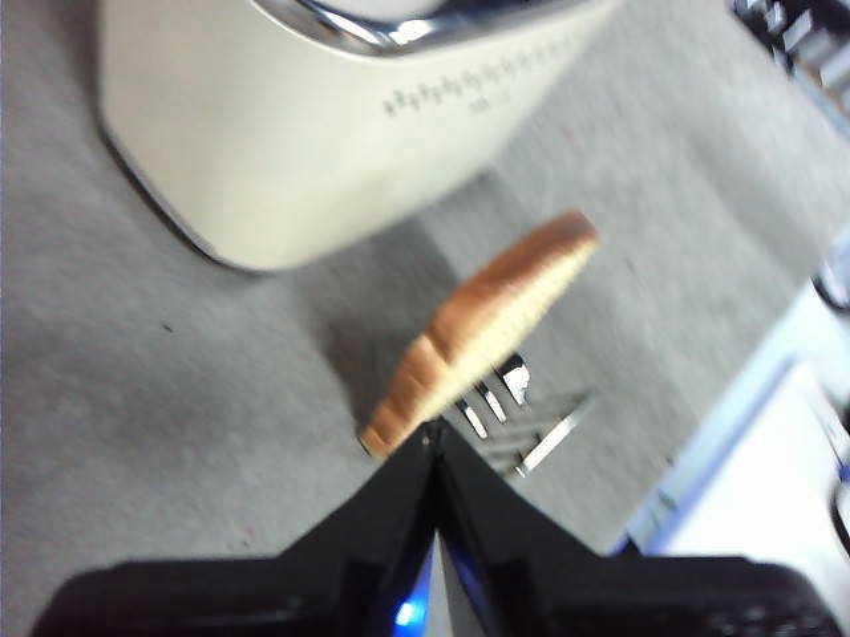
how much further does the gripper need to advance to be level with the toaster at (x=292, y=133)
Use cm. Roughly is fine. The toaster at (x=292, y=133): 14 cm.
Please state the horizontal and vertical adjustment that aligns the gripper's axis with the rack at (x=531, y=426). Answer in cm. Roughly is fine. In the gripper frame, pointing the fingers straight at the rack at (x=531, y=426) calls for a shift of 6 cm to the right and 13 cm down.
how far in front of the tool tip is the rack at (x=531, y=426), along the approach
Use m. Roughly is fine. 0.23 m from the fingertips.
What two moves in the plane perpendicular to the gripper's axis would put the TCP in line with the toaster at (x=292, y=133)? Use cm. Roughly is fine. It's 6 cm to the left and 6 cm up in the gripper's frame.
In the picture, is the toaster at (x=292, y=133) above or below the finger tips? In the picture, the toaster at (x=292, y=133) is above the finger tips.
